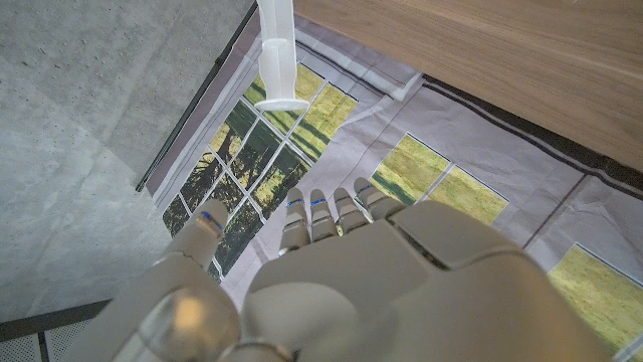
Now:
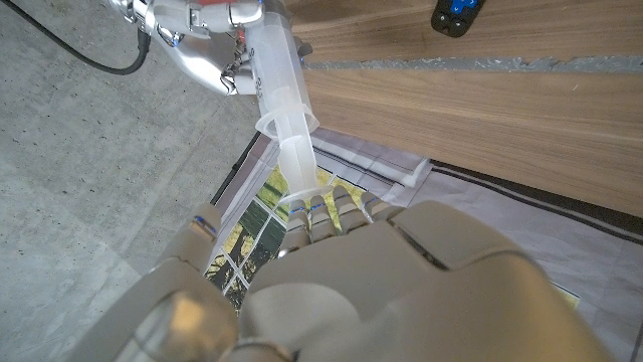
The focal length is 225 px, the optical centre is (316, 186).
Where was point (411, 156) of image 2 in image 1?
[406, 68]
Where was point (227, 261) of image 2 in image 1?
[215, 159]
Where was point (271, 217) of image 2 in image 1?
[259, 119]
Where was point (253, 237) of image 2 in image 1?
[241, 138]
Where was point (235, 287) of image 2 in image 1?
[224, 181]
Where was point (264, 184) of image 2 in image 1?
[252, 84]
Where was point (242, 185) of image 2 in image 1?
[227, 83]
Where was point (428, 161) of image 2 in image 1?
[421, 75]
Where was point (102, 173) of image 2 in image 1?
[65, 46]
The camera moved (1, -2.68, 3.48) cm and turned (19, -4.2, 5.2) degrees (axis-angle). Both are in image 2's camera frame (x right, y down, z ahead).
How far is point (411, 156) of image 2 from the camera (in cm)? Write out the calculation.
Same point in image 1: (406, 68)
Lens distortion: small, but non-square pixels can throw off triangulation
Depth by eye: about 56.8 cm
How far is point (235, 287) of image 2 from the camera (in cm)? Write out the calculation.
Same point in image 1: (224, 181)
Lens distortion: small, but non-square pixels can throw off triangulation
Depth by eye: about 67.3 cm
